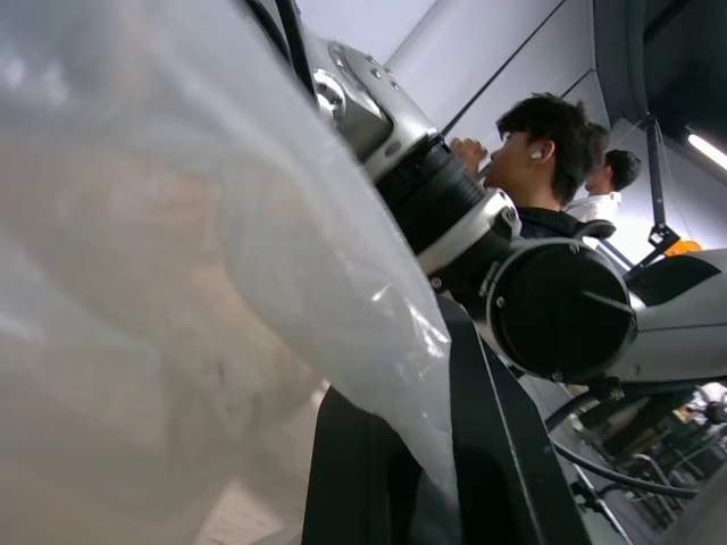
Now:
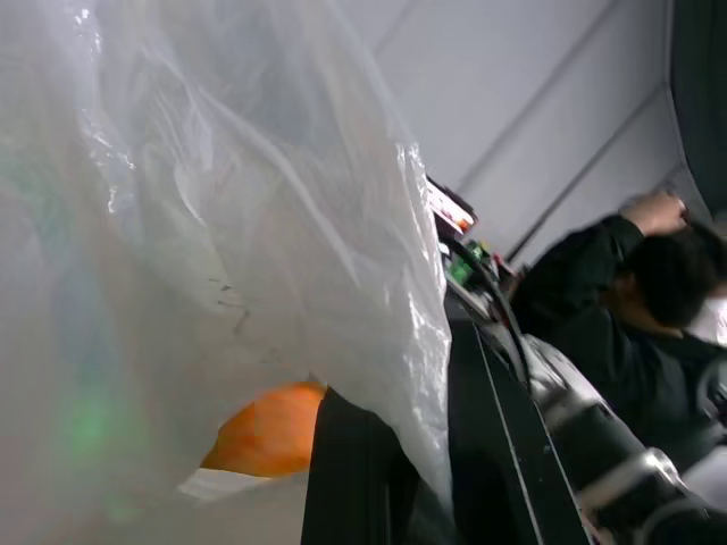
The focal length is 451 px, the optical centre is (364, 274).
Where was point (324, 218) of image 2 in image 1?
moved
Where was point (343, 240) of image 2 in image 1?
moved
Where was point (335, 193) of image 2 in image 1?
moved
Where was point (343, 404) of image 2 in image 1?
on the gripper
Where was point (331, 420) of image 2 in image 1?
on the gripper
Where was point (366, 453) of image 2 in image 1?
on the gripper
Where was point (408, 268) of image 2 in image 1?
moved
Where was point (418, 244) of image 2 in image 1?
moved
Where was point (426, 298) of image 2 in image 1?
moved
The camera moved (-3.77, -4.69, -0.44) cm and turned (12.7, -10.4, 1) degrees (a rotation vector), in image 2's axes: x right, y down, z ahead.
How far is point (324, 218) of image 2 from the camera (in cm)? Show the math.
In image 1: it moved, so can't triangulate
Depth: about 7.6 cm
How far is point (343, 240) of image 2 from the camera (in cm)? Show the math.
In image 1: it moved, so can't triangulate
Depth: about 7.1 cm
